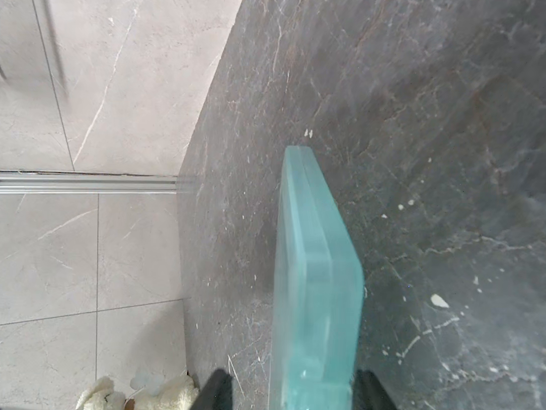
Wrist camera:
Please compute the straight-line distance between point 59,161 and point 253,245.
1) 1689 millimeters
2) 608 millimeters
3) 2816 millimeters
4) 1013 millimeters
2
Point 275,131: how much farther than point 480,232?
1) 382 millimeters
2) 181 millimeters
2
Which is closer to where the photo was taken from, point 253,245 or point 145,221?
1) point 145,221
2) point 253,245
2
